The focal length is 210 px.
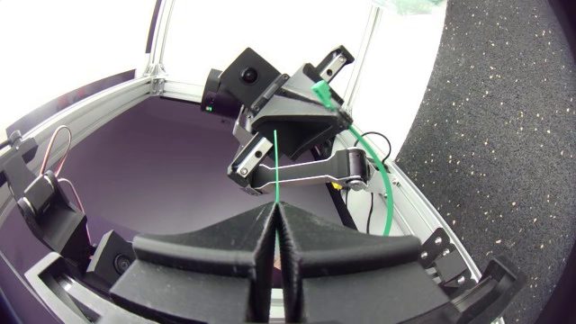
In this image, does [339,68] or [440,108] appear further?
[440,108]

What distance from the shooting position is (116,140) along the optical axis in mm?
1606

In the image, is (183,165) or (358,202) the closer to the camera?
(358,202)

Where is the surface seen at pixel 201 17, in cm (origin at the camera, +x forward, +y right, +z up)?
(58.9, -28.6, 49.0)

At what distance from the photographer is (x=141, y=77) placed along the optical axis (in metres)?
0.56

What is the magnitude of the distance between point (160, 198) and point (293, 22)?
1451 mm

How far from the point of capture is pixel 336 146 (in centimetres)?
78.9

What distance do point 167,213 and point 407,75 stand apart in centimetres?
156.5

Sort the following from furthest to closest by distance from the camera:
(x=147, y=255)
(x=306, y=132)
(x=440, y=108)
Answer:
(x=440, y=108), (x=306, y=132), (x=147, y=255)

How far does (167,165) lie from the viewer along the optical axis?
1644 mm

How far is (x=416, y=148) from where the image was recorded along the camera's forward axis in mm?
386

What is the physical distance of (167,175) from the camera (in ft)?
5.12

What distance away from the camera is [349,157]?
40.0 centimetres

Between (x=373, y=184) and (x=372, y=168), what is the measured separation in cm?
3.7

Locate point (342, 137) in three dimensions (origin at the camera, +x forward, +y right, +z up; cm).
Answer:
(71.5, 22.7, 5.3)

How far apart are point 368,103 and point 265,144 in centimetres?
57.4

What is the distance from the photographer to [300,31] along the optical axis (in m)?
0.65

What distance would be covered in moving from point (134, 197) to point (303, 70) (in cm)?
161.9

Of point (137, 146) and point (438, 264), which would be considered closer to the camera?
point (438, 264)

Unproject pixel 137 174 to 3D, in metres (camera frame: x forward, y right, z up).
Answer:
(1.419, -1.200, -0.189)

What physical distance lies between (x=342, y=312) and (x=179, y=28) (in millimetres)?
845

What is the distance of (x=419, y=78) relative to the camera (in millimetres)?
401

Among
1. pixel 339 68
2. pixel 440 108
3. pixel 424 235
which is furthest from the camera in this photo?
pixel 440 108
